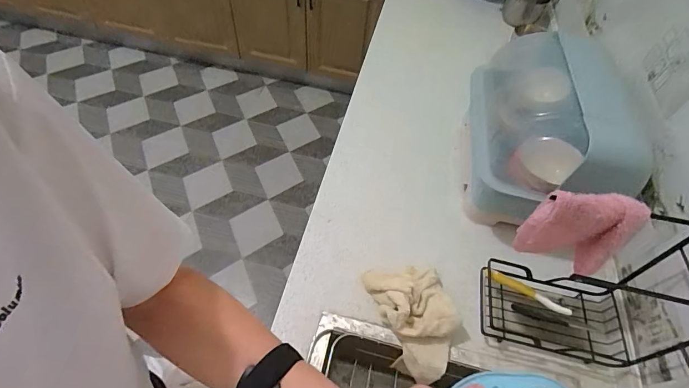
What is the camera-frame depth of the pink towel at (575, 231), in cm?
54.4
